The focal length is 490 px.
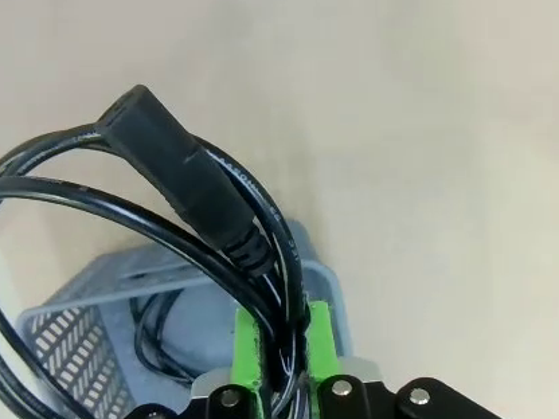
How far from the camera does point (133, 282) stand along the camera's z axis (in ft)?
1.01

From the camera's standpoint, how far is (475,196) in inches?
16.17

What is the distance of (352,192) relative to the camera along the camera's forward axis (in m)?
0.41

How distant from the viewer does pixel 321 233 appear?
416 mm

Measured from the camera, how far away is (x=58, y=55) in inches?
14.48

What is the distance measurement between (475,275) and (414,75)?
19.5 centimetres

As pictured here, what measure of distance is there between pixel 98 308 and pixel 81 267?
0.133 ft

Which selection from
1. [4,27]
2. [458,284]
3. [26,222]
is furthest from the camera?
[458,284]

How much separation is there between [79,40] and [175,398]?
0.34m

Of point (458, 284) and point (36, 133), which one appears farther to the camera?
point (458, 284)

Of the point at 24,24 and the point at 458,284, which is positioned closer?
the point at 24,24

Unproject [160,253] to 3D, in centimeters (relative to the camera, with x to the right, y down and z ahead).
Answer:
(-9.5, 3.4, 37.9)

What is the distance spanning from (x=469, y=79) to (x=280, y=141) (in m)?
0.17

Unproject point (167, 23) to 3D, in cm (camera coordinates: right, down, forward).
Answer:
(-9.1, -14.9, 36.5)

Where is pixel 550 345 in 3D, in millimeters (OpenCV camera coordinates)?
(294, 148, 459)

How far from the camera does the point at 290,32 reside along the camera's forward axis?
37.0 cm

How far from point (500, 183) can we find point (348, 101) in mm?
158

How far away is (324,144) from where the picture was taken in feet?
1.30

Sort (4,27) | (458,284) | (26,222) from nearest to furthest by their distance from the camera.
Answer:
1. (4,27)
2. (26,222)
3. (458,284)

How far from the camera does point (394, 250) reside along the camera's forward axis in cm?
42.2

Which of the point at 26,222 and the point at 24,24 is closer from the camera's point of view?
the point at 24,24

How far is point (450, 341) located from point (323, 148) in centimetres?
23.1

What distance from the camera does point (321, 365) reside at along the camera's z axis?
0.388ft
